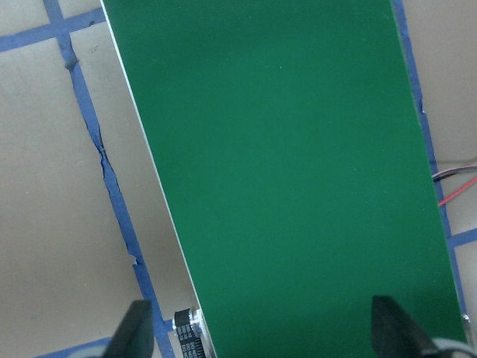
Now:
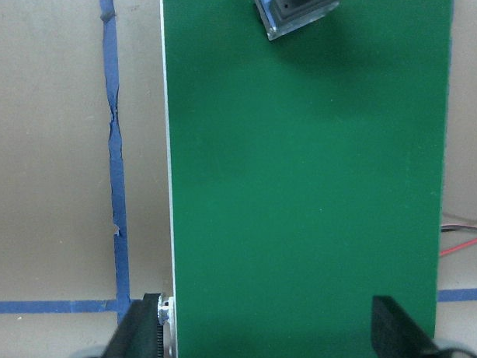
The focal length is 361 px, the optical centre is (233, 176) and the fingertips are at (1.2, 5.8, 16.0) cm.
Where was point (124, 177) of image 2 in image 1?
[127, 209]
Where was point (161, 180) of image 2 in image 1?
[162, 202]
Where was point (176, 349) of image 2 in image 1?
[216, 356]
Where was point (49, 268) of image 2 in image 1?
[81, 312]
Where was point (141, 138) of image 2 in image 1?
[133, 168]
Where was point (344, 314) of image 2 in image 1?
[359, 283]
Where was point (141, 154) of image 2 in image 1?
[136, 183]
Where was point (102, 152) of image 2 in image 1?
[101, 191]
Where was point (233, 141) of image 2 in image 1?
[213, 147]
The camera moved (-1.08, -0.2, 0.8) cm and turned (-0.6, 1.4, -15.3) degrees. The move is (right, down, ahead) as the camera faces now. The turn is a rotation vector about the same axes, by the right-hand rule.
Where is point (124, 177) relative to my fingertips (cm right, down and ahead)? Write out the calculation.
In image 1: (127, 209)
Lens distortion: small
Corrected for the turn = (127, 209) rotated by (0.6, -1.4, 15.3) degrees = (113, 175)
Disparity in x = 113 - 124 = -11 px
Pixels from centre = 113 - 233 = -120 px
Depth = (focal length · move right - pixels from centre · move ahead) / disparity = (361 · (-1.08) - (-120) · 0.8) / (-11) = (-389.88 - (-96)) / (-11) = -293.88 / (-11) = 26.7 cm
Right of the camera = (x - centre x) · depth / focal length = (124 - 233) · 26.7 / 361 = -8.1 cm
Down from the camera = (y - centre y) · depth / focal length = (177 - 176) · 26.7 / 361 = 0.1 cm
Offset = (right, down, depth) - fingertips = (-8.1, 0.1, 26.7) - (1.2, 5.8, 16.0) = (-9.3, -5.7, 10.7) cm
Between the fingers? no
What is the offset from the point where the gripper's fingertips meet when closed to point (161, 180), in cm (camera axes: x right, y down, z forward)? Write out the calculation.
In image 1: (162, 202)
Lens distortion: small, but there's too little parallax to triangulate reliably
Depth by eye ≈ 26.6 cm
Right of the camera = (x - centre x) · depth / focal length = (161 - 233) · 26.6 / 361 = -5.3 cm
Down from the camera = (y - centre y) · depth / focal length = (180 - 176) · 26.6 / 361 = 0.3 cm
Offset = (right, down, depth) - fingertips = (-5.3, 0.3, 26.6) - (1.2, 5.8, 16.0) = (-6.5, -5.5, 10.6) cm
Between the fingers? no
